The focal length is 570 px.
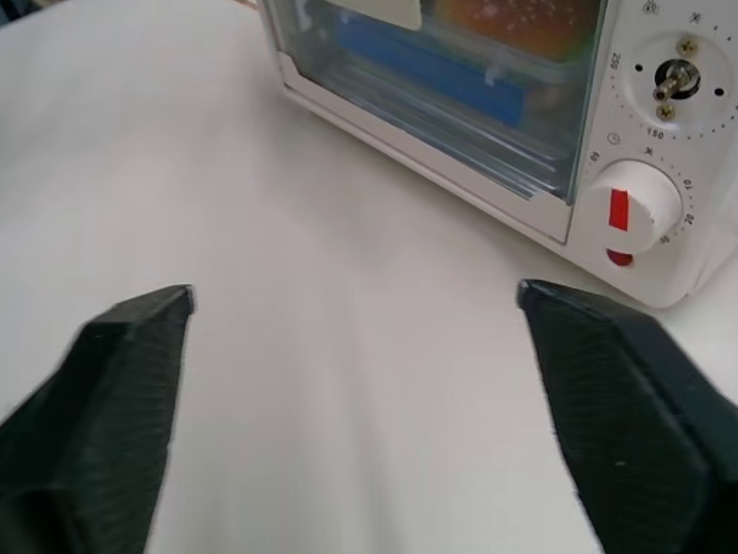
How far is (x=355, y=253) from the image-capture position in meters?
0.335

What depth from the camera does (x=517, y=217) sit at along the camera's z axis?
0.969 feet

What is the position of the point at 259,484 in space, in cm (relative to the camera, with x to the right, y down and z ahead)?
(-4.9, 9.3, 25.5)

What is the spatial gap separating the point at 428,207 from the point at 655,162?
0.152 meters

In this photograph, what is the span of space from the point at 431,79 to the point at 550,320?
0.247m

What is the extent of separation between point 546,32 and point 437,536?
0.696ft

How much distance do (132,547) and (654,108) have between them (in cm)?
21.2

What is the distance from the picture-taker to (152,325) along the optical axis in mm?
80

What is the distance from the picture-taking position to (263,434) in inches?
10.64

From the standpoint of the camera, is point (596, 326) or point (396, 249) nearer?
point (596, 326)

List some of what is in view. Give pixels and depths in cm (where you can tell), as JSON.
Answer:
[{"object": "toy burger", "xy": [513, 0], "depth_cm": 23.8}, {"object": "container", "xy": [457, 66]}]

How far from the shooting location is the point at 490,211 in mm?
307

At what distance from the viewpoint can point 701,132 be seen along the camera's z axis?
7.79 inches

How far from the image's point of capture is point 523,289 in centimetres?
10.4

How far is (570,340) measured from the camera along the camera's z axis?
85 millimetres

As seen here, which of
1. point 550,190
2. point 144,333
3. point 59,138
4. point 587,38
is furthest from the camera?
point 59,138

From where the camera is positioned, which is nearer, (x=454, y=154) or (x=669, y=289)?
(x=669, y=289)

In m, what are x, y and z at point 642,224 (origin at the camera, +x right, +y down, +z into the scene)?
(0.106, -0.021, 0.225)
